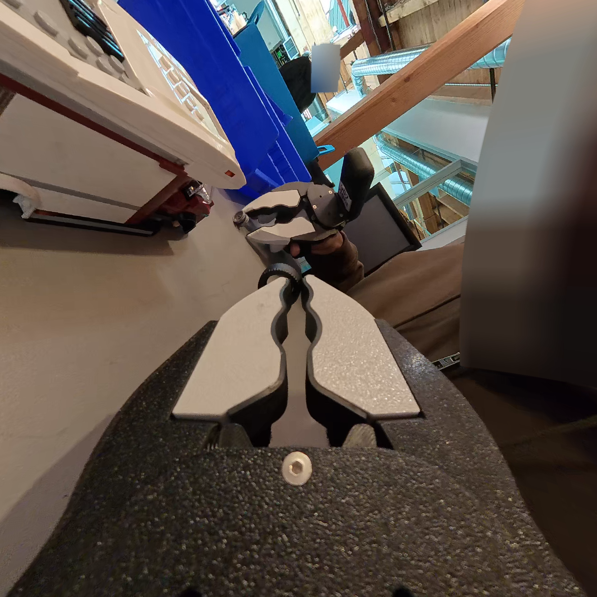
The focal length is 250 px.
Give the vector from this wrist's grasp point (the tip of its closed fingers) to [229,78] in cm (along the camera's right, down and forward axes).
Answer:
(-8.3, -25.6, 15.9)

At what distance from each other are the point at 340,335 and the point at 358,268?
1.294ft

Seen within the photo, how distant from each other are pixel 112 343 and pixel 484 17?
2128 millimetres

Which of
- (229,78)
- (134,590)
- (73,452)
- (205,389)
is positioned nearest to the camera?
(134,590)

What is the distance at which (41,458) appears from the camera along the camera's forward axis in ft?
0.269

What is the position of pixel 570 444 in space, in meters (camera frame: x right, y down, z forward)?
(0.208, 0.112, 0.192)

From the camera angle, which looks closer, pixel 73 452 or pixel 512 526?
pixel 512 526

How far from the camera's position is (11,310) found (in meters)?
0.093

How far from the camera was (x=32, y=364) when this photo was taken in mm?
91

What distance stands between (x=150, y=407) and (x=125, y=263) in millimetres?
115

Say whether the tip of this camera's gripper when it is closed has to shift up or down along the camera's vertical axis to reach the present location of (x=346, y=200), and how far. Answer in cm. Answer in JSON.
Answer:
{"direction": "up", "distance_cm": 12.8}

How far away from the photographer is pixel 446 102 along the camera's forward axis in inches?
140.51

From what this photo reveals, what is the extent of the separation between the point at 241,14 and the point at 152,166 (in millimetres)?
6839

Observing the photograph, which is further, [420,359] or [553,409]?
[553,409]

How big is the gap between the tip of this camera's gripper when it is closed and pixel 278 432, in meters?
0.126

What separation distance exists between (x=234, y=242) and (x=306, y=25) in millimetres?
6930

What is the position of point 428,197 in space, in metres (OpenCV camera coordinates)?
(2.379, -1.848, 4.600)

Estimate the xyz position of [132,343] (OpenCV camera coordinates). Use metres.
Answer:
(-0.085, 0.023, 0.128)

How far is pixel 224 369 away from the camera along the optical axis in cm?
7.5

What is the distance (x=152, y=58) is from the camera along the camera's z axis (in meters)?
0.114

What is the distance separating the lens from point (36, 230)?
0.375 feet

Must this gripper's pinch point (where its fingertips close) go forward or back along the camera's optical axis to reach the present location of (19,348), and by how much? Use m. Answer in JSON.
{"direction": "back", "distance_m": 0.054}

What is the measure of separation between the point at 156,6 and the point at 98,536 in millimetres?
503

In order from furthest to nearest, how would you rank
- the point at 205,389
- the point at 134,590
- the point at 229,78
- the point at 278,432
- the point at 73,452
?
1. the point at 229,78
2. the point at 278,432
3. the point at 73,452
4. the point at 205,389
5. the point at 134,590

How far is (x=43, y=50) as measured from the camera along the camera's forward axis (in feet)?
0.218

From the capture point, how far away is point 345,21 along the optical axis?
4682 mm

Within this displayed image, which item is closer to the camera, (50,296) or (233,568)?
(233,568)
